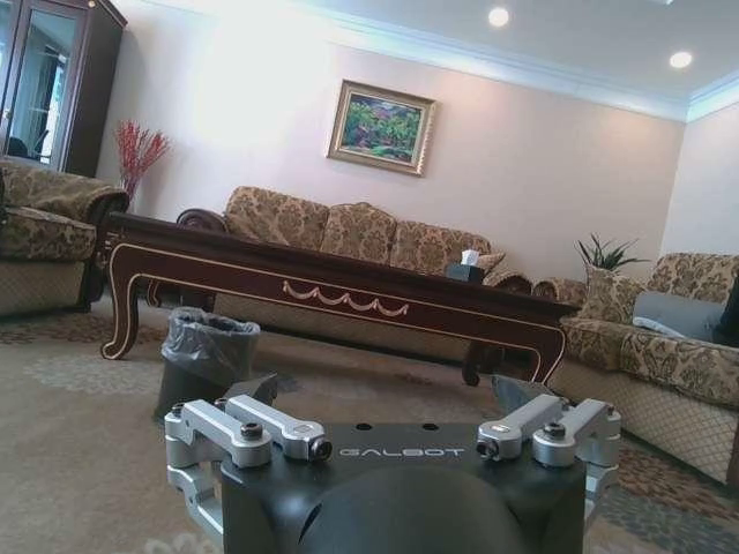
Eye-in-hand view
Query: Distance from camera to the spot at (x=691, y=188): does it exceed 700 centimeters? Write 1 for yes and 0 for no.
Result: 0
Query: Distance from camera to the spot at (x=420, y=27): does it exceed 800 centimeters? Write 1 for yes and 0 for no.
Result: 0
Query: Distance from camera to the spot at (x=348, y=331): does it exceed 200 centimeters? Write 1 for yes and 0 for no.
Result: 1
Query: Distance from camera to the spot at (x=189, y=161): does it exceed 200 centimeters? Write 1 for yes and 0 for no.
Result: 1
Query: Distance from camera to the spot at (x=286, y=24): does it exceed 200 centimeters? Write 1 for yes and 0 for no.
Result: 1
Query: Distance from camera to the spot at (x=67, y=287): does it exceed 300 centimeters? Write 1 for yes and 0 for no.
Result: 0
